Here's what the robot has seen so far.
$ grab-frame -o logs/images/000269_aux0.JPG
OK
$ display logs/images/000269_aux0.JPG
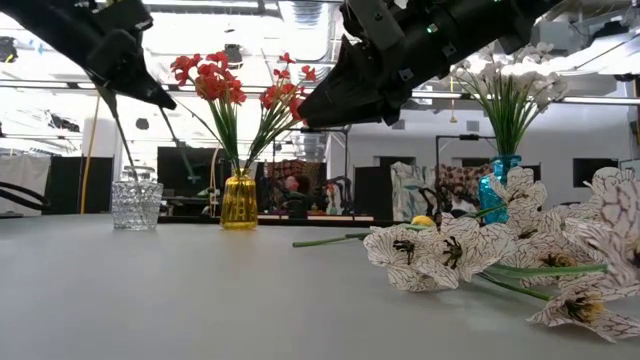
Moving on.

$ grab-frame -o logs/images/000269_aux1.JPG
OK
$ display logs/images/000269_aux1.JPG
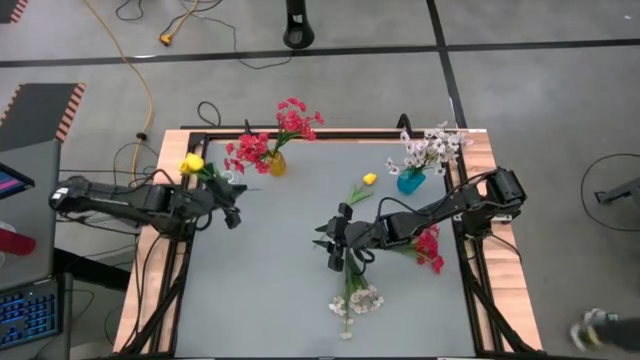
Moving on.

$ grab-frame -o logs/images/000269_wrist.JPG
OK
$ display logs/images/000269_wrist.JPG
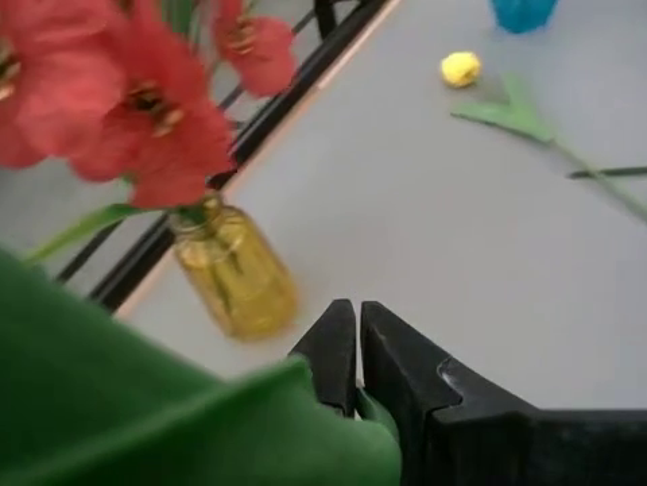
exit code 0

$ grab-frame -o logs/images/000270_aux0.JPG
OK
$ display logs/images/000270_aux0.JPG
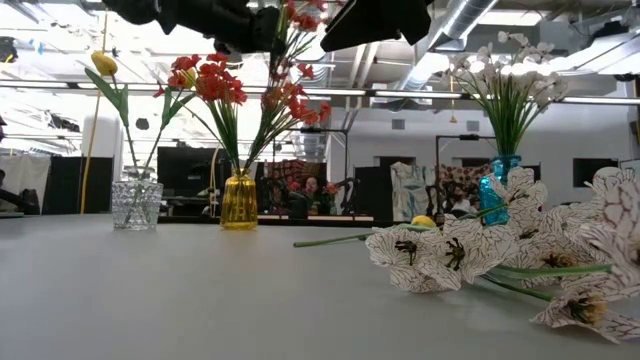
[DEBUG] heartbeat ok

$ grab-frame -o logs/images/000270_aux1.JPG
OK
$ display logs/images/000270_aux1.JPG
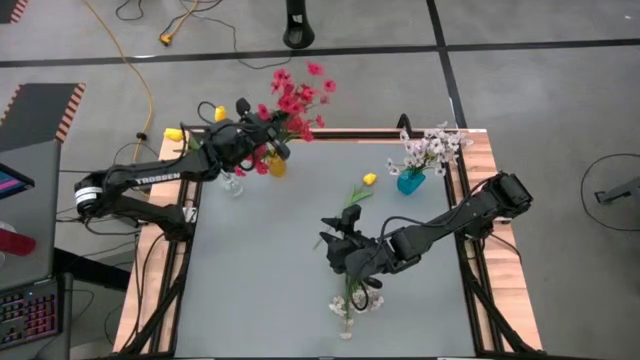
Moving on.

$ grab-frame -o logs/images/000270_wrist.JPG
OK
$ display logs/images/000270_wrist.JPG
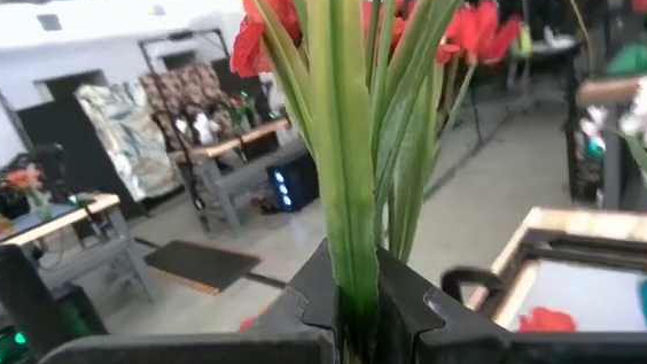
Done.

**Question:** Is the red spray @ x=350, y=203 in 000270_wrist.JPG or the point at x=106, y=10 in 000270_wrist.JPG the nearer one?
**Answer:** the red spray @ x=350, y=203 in 000270_wrist.JPG

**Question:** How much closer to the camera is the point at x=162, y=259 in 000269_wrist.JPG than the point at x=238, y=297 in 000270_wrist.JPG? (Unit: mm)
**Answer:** 2035 mm

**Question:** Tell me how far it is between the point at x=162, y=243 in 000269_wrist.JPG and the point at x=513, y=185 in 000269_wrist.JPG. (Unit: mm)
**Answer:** 313 mm

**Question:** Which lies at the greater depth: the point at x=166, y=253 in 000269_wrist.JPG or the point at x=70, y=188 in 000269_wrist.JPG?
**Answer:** the point at x=70, y=188 in 000269_wrist.JPG

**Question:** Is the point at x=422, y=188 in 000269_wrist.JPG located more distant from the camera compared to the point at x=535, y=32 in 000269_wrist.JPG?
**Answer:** nope

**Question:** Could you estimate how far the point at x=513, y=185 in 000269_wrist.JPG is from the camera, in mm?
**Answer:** 357 mm

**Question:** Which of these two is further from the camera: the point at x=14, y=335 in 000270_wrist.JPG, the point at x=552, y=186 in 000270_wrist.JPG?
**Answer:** the point at x=552, y=186 in 000270_wrist.JPG

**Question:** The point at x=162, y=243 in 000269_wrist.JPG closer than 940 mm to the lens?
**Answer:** yep

